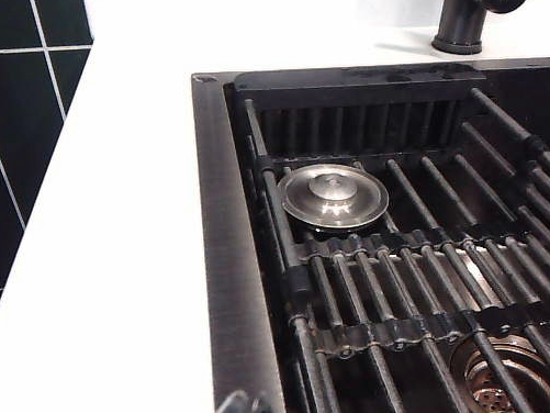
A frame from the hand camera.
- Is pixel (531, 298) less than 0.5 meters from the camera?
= yes
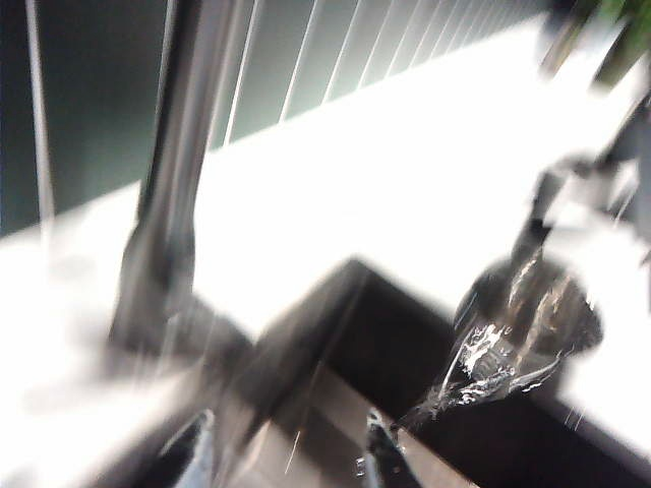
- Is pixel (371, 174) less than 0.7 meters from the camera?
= yes
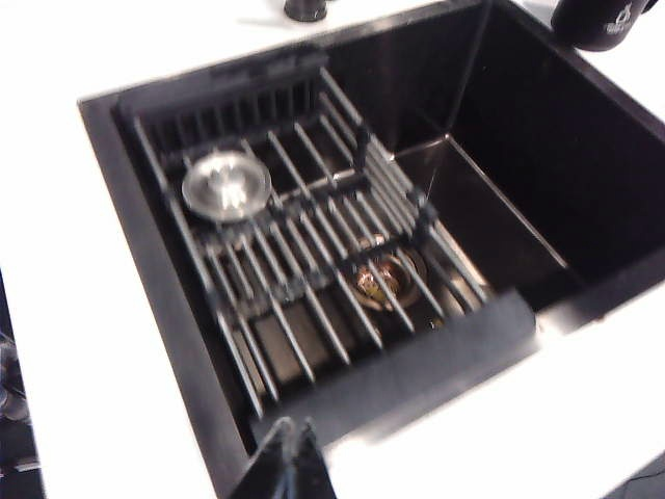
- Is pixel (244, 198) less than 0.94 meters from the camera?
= yes
